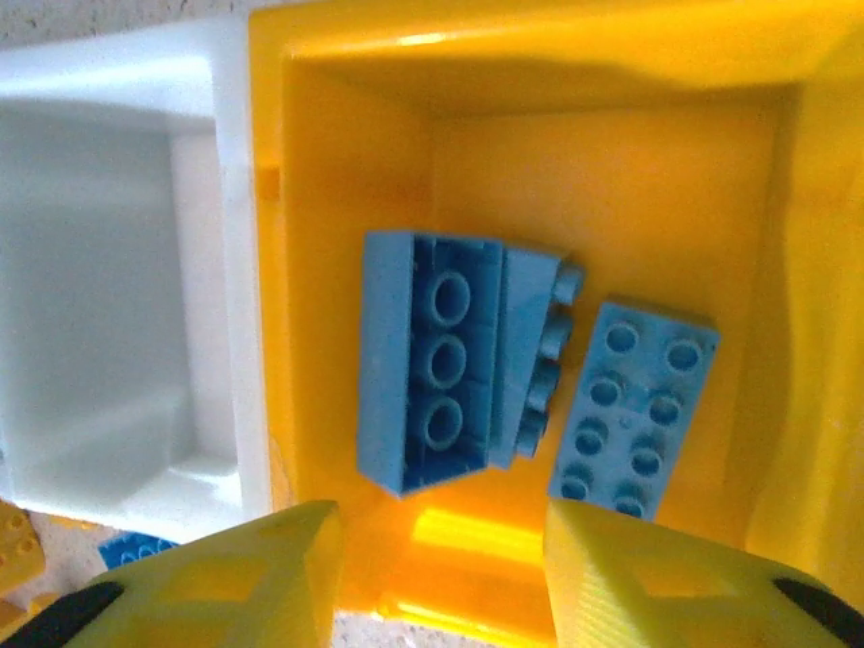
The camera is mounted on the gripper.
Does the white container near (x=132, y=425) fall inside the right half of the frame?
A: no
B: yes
A
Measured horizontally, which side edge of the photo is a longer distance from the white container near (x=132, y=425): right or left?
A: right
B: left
A
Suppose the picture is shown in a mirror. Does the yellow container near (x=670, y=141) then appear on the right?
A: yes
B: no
B
